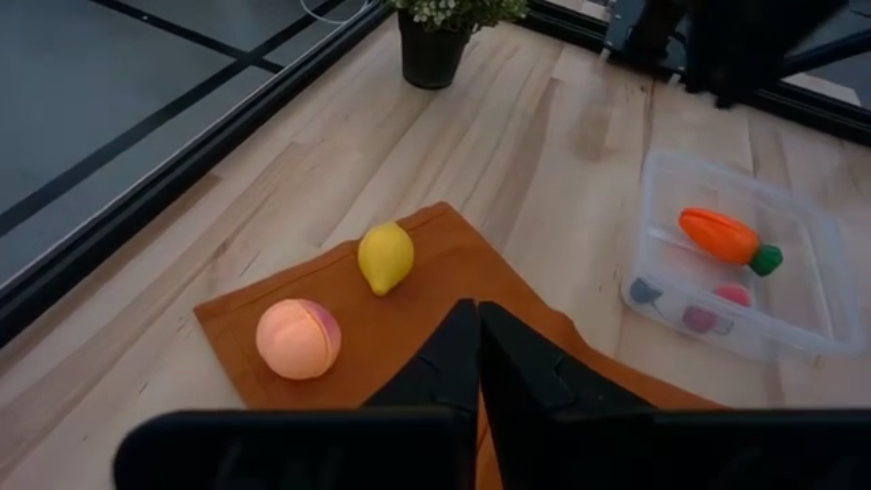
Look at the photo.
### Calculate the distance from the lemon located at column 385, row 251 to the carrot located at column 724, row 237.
31.9 cm

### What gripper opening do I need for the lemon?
4.5 cm

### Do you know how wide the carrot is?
3.8 cm

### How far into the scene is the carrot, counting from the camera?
41.1 cm

